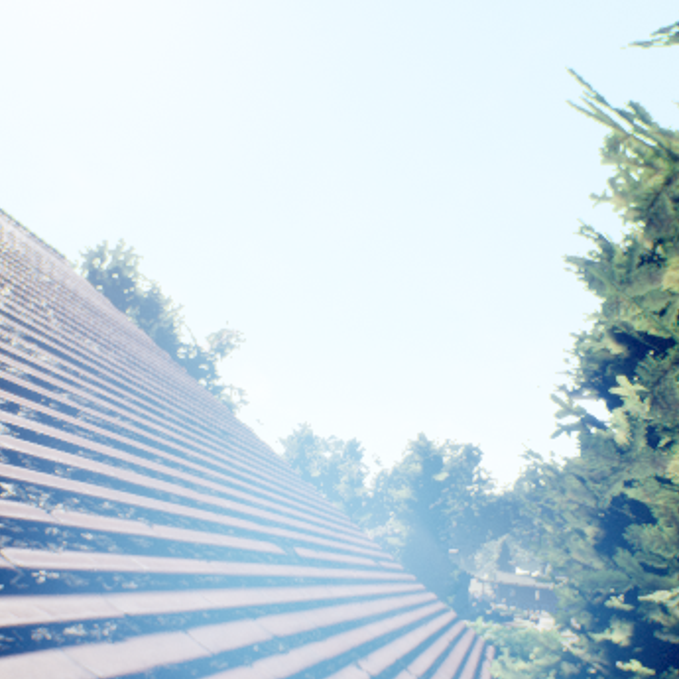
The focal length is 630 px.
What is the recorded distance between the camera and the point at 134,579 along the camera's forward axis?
2.12 meters

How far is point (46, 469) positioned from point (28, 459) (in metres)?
0.08

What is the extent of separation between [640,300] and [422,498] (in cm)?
5015

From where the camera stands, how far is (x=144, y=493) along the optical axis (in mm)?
2978

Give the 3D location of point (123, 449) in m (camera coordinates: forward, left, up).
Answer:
(3.30, 1.17, -0.60)

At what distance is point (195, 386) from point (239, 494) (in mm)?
3394

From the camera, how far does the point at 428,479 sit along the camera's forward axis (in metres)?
52.3

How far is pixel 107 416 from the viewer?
3.60 meters

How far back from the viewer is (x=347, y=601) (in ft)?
14.5

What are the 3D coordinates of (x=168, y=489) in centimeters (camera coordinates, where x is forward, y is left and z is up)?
(333, 94, -83)

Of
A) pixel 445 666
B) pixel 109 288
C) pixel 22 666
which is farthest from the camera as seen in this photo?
pixel 109 288

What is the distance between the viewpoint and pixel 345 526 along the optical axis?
25.9 feet

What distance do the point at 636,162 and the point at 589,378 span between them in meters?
5.98

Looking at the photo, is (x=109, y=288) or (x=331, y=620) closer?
(x=331, y=620)

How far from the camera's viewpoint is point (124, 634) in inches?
69.6

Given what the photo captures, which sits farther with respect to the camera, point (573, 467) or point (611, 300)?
point (573, 467)

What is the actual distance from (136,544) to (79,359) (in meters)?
2.19

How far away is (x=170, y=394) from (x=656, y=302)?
4.21 metres

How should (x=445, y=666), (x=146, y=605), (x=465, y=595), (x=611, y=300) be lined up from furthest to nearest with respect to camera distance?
(x=465, y=595) → (x=445, y=666) → (x=611, y=300) → (x=146, y=605)

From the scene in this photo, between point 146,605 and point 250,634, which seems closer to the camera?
point 146,605

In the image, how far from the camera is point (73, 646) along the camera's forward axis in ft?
5.03

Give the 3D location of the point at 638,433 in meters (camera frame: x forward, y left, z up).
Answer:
(2.20, -1.04, -0.34)

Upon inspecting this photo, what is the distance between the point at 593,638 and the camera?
729cm
